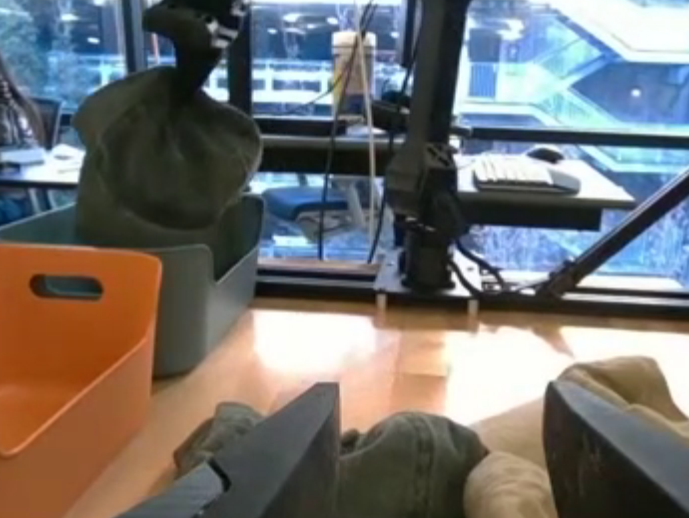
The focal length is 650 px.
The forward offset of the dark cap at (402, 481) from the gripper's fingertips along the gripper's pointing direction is 18.9 cm.
